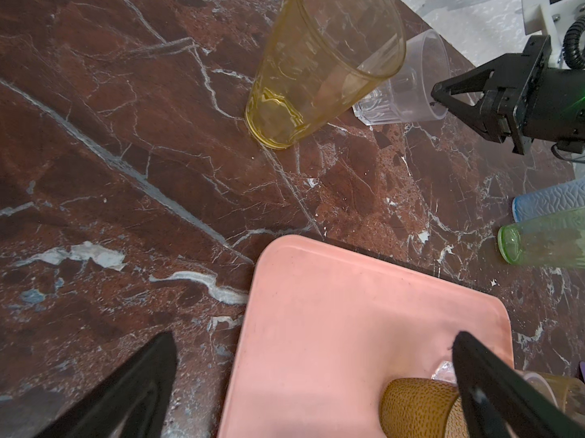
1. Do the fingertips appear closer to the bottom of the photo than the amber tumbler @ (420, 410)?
No.
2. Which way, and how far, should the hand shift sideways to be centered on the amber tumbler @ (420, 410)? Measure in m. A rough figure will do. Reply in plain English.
My estimate is 0.09 metres right.
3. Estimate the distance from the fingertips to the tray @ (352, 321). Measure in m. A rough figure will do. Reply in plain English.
The tray is 0.20 metres away.
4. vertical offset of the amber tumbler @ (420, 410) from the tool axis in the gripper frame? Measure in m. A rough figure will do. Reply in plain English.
Offset is 0.16 metres down.
